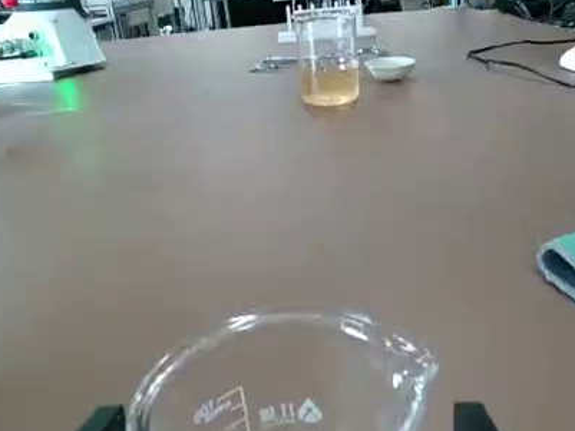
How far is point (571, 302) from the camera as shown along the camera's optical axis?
0.25 metres

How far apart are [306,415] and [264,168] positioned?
0.33 meters

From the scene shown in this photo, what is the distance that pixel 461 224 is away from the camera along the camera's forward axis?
0.33 metres

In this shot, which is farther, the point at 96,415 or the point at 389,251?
the point at 389,251

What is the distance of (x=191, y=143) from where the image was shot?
0.55 m

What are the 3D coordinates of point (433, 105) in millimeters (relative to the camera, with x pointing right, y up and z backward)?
(163, 123, -606)

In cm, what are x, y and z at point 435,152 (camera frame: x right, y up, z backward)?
(12.4, 5.3, -45.8)

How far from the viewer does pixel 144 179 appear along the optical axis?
1.539 ft

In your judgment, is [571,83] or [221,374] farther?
[571,83]

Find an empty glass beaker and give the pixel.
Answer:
[274, 423]

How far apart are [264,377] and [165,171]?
35.2 cm

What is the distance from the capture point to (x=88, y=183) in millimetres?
471

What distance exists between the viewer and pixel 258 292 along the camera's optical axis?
0.28 metres

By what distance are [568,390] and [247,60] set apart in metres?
0.93

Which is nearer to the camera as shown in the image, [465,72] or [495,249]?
[495,249]

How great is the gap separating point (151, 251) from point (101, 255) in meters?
0.03

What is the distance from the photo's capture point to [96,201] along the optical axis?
0.43 metres

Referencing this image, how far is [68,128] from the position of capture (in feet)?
2.19
